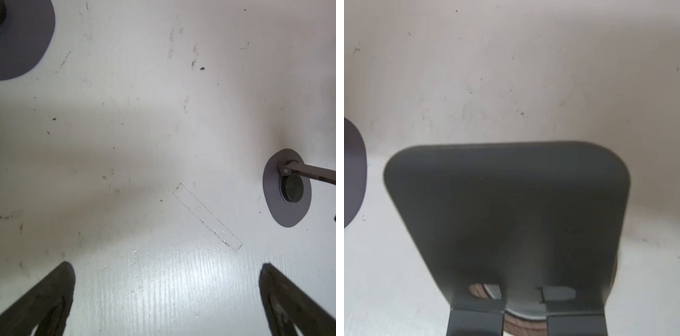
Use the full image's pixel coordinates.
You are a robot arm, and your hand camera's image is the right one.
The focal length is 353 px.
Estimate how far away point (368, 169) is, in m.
0.241
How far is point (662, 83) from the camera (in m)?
0.215
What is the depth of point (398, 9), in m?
0.254
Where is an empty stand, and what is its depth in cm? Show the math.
Position in the image: (505, 230)
Opposite edges: (415, 246), (619, 246)
Span in pixels = 619 - 415 = 204 px
Actual span ≈ 6.6 cm
Depth = focal length * actual span / span in pixels = 353 * 6.6 / 204 = 11.4 cm
